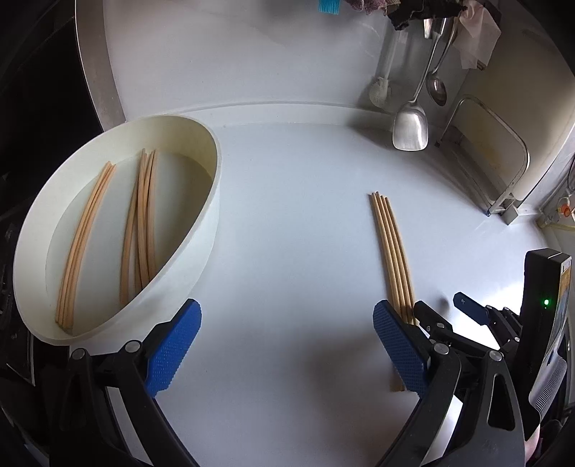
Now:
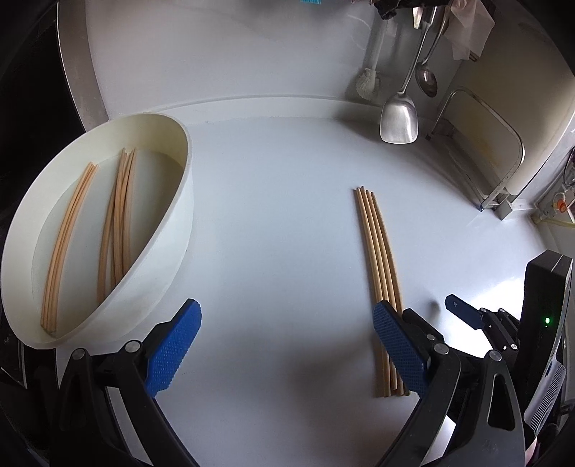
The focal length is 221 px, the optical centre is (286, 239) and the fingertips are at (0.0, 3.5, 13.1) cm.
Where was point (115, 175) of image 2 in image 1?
[135, 175]
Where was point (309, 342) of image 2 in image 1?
[325, 337]
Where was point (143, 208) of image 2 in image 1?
[167, 209]
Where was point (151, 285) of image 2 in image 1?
[179, 284]
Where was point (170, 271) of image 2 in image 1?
[196, 270]
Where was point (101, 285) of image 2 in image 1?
[124, 283]
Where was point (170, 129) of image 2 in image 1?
[193, 131]
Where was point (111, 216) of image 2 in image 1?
[134, 215]
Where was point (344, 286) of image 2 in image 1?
[361, 285]
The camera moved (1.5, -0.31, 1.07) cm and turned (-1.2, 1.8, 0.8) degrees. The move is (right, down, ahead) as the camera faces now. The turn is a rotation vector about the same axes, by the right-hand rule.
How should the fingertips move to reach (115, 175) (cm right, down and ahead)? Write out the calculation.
Same point in image 1: (135, 175)
Lens distortion: too large to triangulate
Estimated depth ~ 21.5 cm
Right of the camera ~ -22.4 cm
Down from the camera ~ -8.4 cm
From the fingertips = (right, down, depth) - fingertips = (-22.4, -8.4, 21.5) - (0.0, 3.5, 13.1) = (-22.4, -11.9, 8.4) cm
If I closed now, would that point be between the fingertips? no
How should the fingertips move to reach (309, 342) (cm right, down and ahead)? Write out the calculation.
Same point in image 1: (325, 337)
Lens distortion: too large to triangulate
Estimated depth ~ 17.0 cm
Right of the camera ~ 1.9 cm
Down from the camera ~ 8.6 cm
From the fingertips = (right, down, depth) - fingertips = (1.9, 8.6, 17.0) - (0.0, 3.5, 13.1) = (1.9, 5.1, 3.9) cm
If I closed now, would that point be between the fingertips? no
